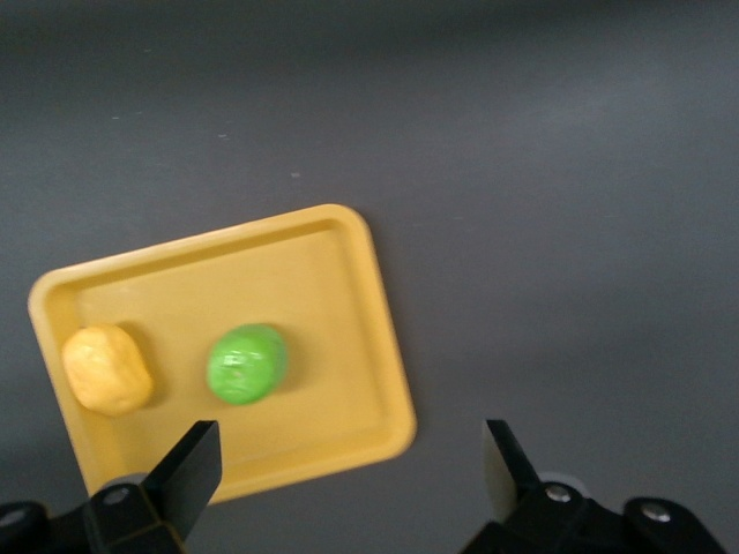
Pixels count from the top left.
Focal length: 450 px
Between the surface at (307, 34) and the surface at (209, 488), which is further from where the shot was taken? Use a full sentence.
Out of the surface at (209, 488) and the surface at (307, 34), the one further from the camera is the surface at (307, 34).
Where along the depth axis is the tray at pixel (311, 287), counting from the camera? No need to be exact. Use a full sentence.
The distance from the camera to the tray at pixel (311, 287) is 46 centimeters.
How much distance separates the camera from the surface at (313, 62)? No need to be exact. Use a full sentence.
The surface at (313, 62) lies at roughly 45 centimeters from the camera.
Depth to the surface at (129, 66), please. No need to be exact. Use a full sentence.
The surface at (129, 66) has a depth from the camera of 44 centimeters.
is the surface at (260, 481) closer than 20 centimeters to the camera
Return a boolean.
false
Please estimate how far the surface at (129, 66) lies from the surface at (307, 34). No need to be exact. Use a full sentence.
The direct distance between the surface at (129, 66) and the surface at (307, 34) works out to 18 centimeters.
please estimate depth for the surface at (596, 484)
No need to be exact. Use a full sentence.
The surface at (596, 484) has a depth from the camera of 50 centimeters.
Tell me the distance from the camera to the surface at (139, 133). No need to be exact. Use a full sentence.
The estimated depth of the surface at (139, 133) from the camera is 44 centimeters.
